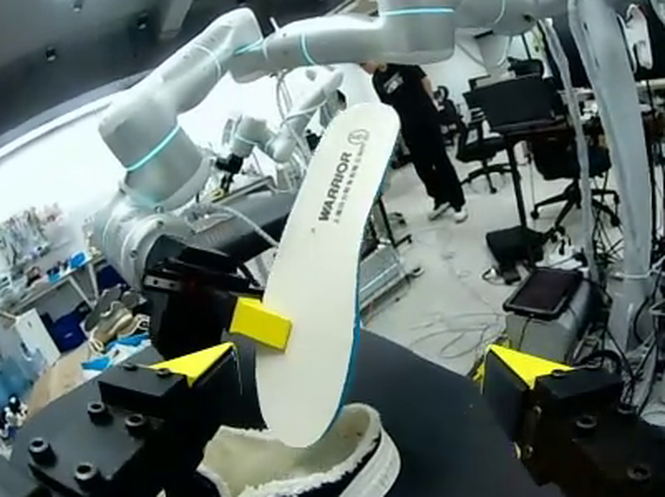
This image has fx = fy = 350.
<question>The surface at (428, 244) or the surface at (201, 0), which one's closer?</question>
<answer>The surface at (428, 244)</answer>
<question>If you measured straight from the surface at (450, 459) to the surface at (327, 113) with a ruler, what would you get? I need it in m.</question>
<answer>1.68m</answer>
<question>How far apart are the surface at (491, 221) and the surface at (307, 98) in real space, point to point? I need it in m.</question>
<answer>1.76m</answer>
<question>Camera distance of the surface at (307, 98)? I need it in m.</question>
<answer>1.39m</answer>
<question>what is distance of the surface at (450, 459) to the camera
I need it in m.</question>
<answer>0.23m</answer>
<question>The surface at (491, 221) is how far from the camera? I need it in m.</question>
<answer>2.47m</answer>
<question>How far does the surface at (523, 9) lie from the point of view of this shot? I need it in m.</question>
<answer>0.55m</answer>
